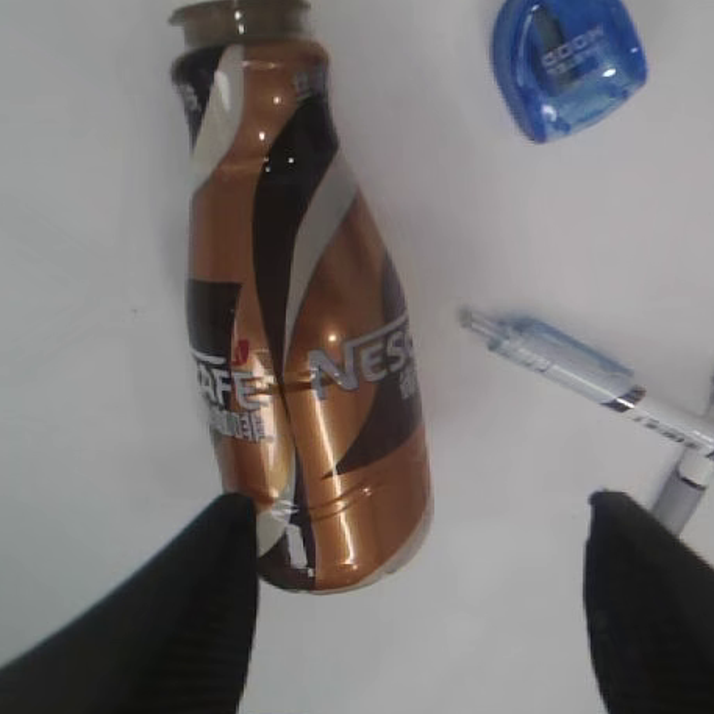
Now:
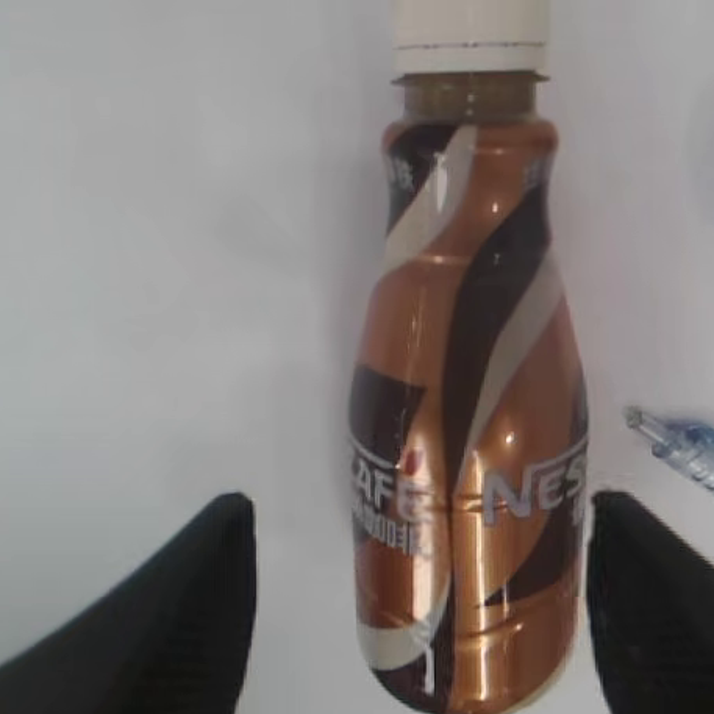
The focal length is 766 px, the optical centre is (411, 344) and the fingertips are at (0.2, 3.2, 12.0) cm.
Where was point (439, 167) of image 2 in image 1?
[219, 85]
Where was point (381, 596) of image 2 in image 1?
[241, 486]
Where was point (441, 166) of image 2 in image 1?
[220, 83]
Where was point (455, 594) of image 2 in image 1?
[302, 469]
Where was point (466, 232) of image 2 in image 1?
[252, 139]
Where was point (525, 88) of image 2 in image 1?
[285, 11]
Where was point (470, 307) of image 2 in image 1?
[269, 205]
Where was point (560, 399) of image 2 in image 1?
[367, 281]
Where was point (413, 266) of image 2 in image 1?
[215, 178]
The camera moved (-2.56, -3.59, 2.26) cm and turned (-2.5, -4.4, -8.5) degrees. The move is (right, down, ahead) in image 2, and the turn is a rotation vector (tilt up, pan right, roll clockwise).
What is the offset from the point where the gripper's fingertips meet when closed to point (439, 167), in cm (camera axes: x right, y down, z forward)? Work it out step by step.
Same point in image 1: (219, 85)
Lens distortion: small
Corrected for the turn = (219, 85) rotated by (2.5, 4.4, 8.5) degrees = (320, 30)
Parallax in y = 30 - 167 = -137 px
Pixels from centre = 30 - 344 = -314 px
Depth = (focal length * move down - pixels from centre * move ahead) / parallax = (766 * (-3.59) - (-314) * 2.26) / (-137) = (-2749.94 - (-709.64)) / (-137) = -2040.3 / (-137) = 14.9 cm
Right of the camera = (x - centre x) * depth / focal length = (439 - 411) * 14.9 / 766 = 0.5 cm
Down from the camera = (y - centre y) * depth / focal length = (167 - 344) * 14.9 / 766 = -3.4 cm
Offset = (right, down, depth) - fingertips = (0.5, -3.4, 14.9) - (0.2, 3.2, 12.0) = (0.3, -6.6, 2.9) cm
Between the fingers? no
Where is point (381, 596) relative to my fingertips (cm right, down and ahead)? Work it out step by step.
Same point in image 1: (241, 486)
Lens distortion: small
Corrected for the turn = (241, 486) rotated by (2.5, 4.4, 8.5) degrees = (286, 428)
Parallax in y = 428 - 596 = -168 px
Pixels from centre = 428 - 344 = 84 px
Depth = (focal length * move down - pixels from centre * move ahead) / parallax = (766 * (-3.59) - 84 * 2.26) / (-168) = (-2749.94 - 189.84) / (-168) = -2939.78 / (-168) = 17.5 cm
Right of the camera = (x - centre x) * depth / focal length = (381 - 411) * 17.5 / 766 = -0.7 cm
Down from the camera = (y - centre y) * depth / focal length = (596 - 344) * 17.5 / 766 = 5.8 cm
Offset = (right, down, depth) - fingertips = (-0.7, 5.8, 17.5) - (0.2, 3.2, 12.0) = (-0.9, 2.6, 5.5) cm
Between the fingers? no
